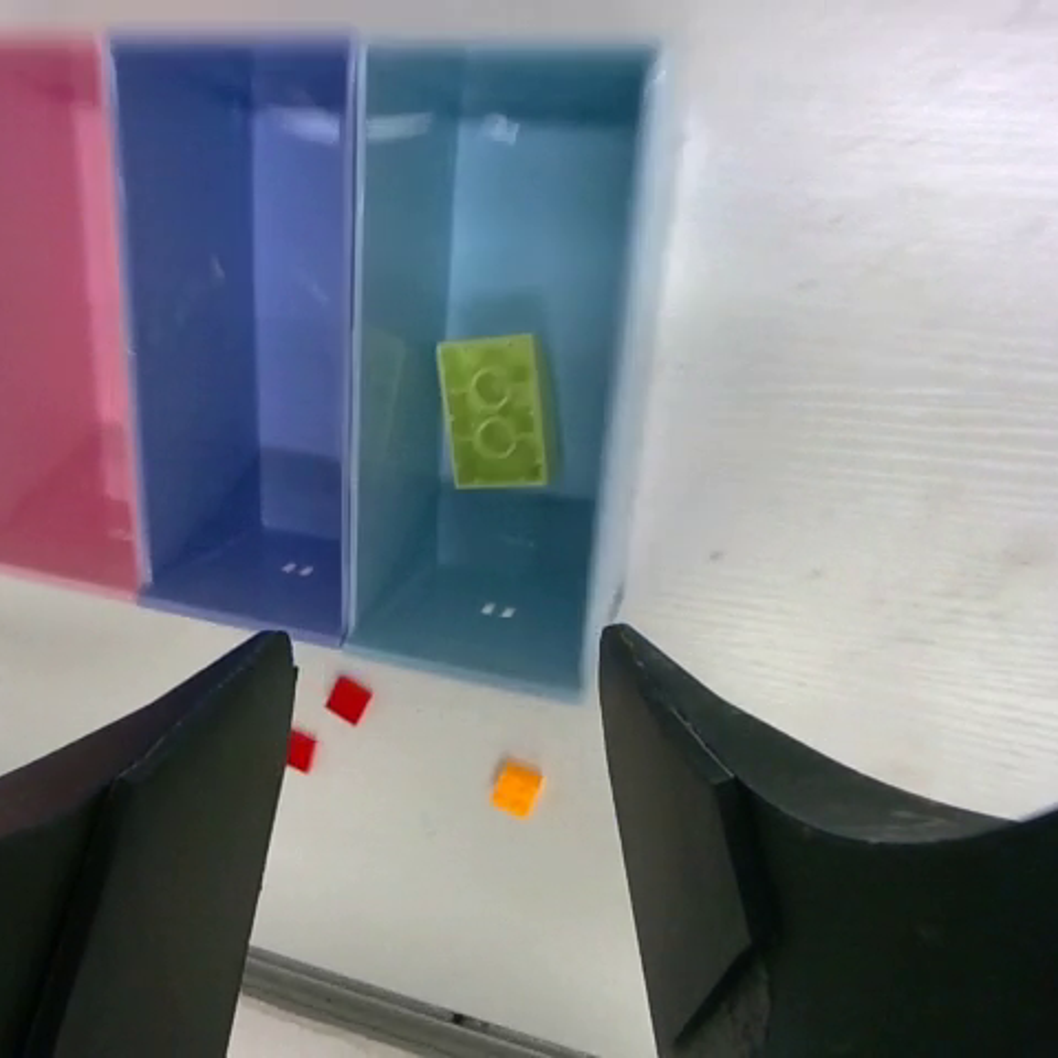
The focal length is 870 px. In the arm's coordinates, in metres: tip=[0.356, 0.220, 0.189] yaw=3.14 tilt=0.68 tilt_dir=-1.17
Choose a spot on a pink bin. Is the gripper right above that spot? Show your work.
Pink bin: pixel (9, 111)
Spot straight below the gripper: (604, 479)
Error right in the image ≈ -0.195 m
Error up in the image ≈ 0.124 m
Image right, in the arm's axes = (cos(yaw), sin(yaw)) = (cos(3.14), sin(3.14)) = (-1.000, 0.002)
Image up, in the arm's axes = (-sin(yaw), cos(yaw)) = (-0.002, -1.000)
Move = error right · image right + error up · image up = -0.195 · (-1.000, 0.002) + 0.124 · (-0.002, -1.000) = (0.195, -0.124) m
Goal = tip + move = (0.356, 0.220) + (0.195, -0.124) = (0.551, 0.096) m
Length of the move = √(0.195² + (-0.124)²) = 0.231 m
Lined up (within 0.02 m)? 0.231 ≥ 0.02, so no
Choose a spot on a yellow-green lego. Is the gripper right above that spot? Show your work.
Yellow-green lego: pixel (494, 408)
Spot straight below the gripper: (604, 479)
Error right in the image ≈ -0.032 m
Error up in the image ≈ 0.026 m
Image right, in the arm's axes = (cos(yaw), sin(yaw)) = (cos(3.14), sin(3.14)) = (-1.000, 0.002)
Image up, in the arm's axes = (-sin(yaw), cos(yaw)) = (-0.002, -1.000)
Move = error right · image right + error up · image up = -0.032 · (-1.000, 0.002) + 0.026 · (-0.002, -1.000) = (0.032, -0.026) m
Goal = tip + move = (0.356, 0.220) + (0.032, -0.026) = (0.388, 0.194) m
Length of the move = √(0.032² + (-0.026)²) = 0.041 m
Lined up (within 0.02 m)? 0.041 ≥ 0.02, so no
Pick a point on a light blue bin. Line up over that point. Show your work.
Light blue bin: pixel (503, 155)
Spot straight below the gripper: (604, 479)
Error right in the image ≈ -0.033 m
Error up in the image ≈ 0.104 m
Image right, in the arm's axes = (cos(yaw), sin(yaw)) = (cos(3.14), sin(3.14)) = (-1.000, 0.002)
Image up, in the arm's axes = (-sin(yaw), cos(yaw)) = (-0.002, -1.000)
Move = error right · image right + error up · image up = -0.033 · (-1.000, 0.002) + 0.104 · (-0.002, -1.000) = (0.033, -0.104) m
Goal = tip + move = (0.356, 0.220) + (0.033, -0.104) = (0.389, 0.116) m
Length of the move = √(0.033² + (-0.104)²) = 0.109 m
Already lined up (within 0.02 m)? 0.109 ≥ 0.02, so no
